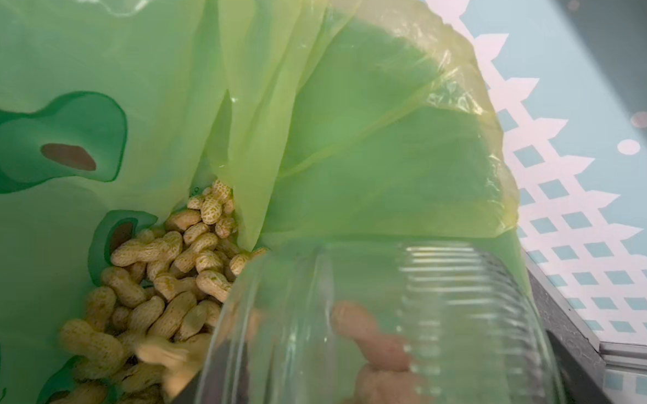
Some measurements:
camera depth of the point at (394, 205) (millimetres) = 178
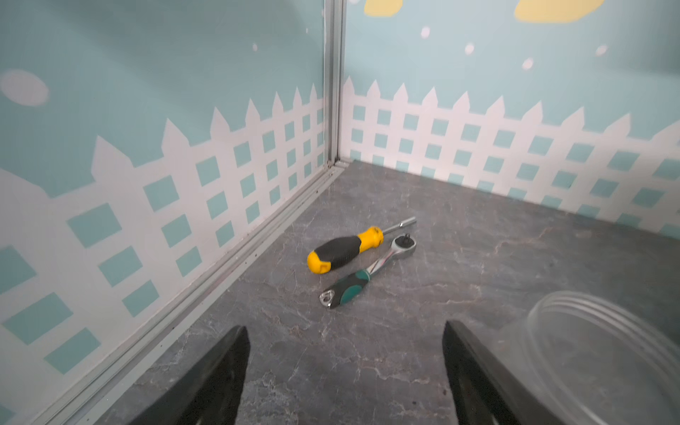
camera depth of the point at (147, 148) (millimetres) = 237
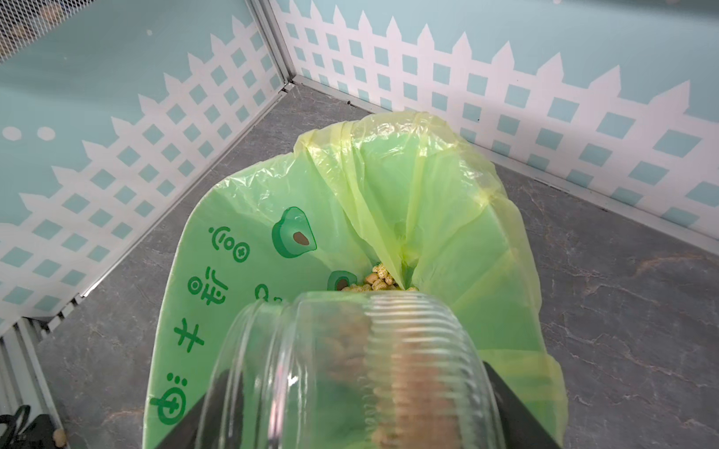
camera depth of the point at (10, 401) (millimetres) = 454
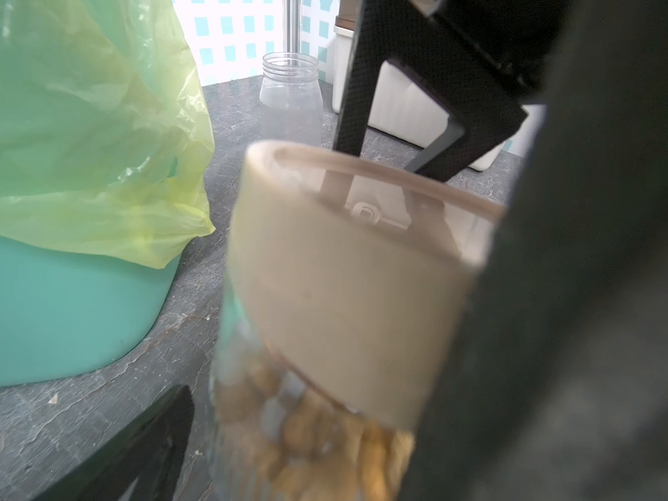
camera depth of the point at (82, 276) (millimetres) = 137
